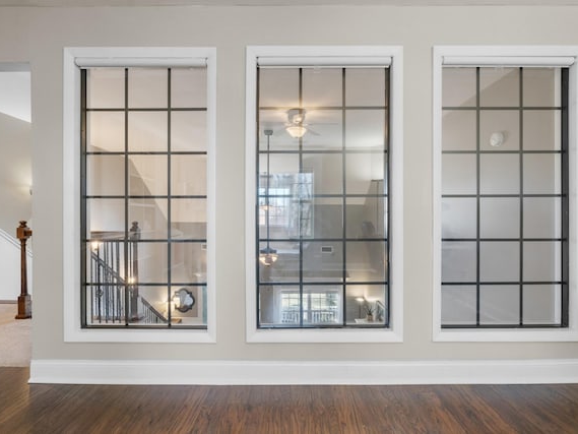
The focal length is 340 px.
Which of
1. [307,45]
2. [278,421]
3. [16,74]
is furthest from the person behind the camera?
[16,74]

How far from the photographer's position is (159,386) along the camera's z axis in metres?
2.28

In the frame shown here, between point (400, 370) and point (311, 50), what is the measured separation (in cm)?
222

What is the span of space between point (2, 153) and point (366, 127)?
5.51 m

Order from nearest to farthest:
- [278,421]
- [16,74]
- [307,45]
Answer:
[278,421] < [307,45] < [16,74]

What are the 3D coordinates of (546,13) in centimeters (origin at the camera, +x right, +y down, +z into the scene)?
(171, -136, 234)

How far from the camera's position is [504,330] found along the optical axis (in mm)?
2398

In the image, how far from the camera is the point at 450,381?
2.35 metres

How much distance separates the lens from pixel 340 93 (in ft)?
7.87

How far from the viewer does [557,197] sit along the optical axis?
8.11 feet

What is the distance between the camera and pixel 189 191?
7.97 ft

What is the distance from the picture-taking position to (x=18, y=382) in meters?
2.32

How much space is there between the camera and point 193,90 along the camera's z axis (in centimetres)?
241

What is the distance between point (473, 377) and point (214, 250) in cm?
195

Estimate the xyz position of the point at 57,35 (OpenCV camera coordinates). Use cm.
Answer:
(-156, -122, 229)

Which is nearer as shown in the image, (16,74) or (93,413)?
(93,413)

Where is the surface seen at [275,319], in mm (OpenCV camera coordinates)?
(-95, 724, 2434)

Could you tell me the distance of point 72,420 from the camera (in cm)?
191

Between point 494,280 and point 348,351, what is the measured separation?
45.2 inches

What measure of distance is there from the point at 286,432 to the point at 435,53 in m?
2.49

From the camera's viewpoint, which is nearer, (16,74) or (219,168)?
(219,168)

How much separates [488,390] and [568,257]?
3.56ft

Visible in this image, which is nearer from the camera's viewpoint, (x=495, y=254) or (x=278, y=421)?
(x=278, y=421)
